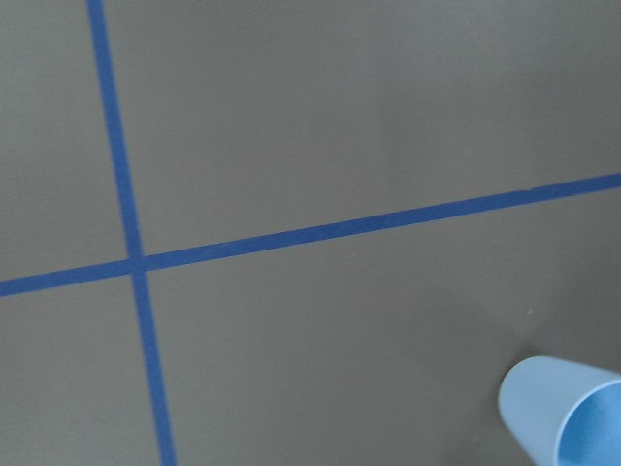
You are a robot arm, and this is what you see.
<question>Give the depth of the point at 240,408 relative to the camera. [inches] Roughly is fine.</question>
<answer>12 in</answer>
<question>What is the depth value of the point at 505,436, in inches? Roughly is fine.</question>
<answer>12 in</answer>
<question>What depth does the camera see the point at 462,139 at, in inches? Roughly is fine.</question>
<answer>12 in</answer>
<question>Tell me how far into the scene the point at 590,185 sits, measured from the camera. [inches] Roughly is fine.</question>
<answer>12 in</answer>
